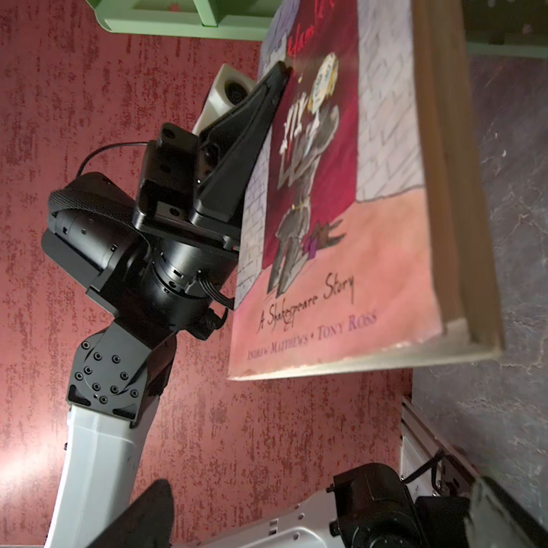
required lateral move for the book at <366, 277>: Right
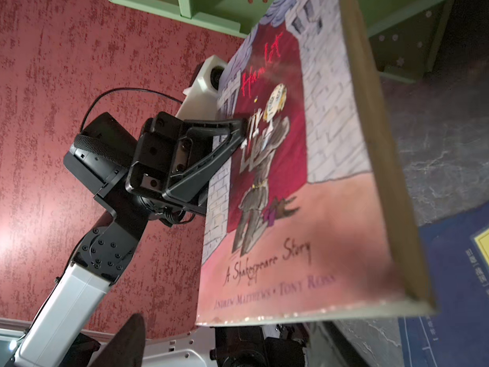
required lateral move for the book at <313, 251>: Right
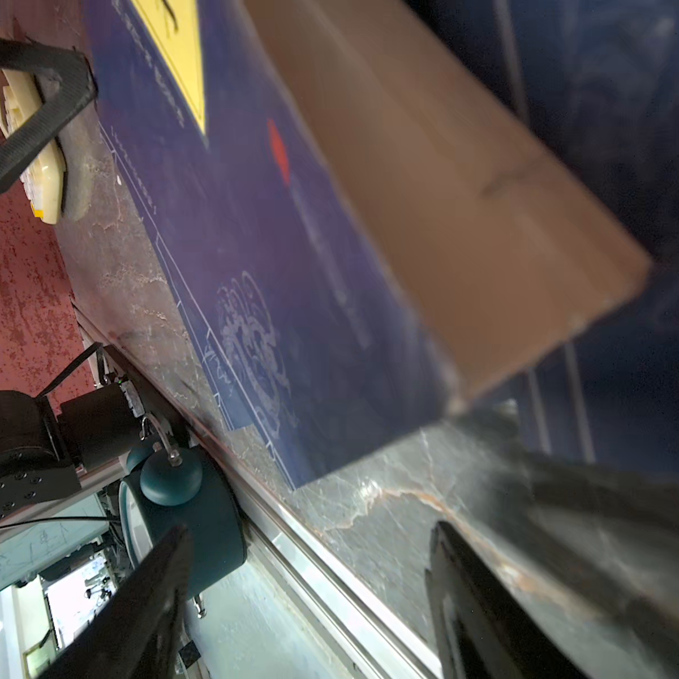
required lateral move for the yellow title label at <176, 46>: Left
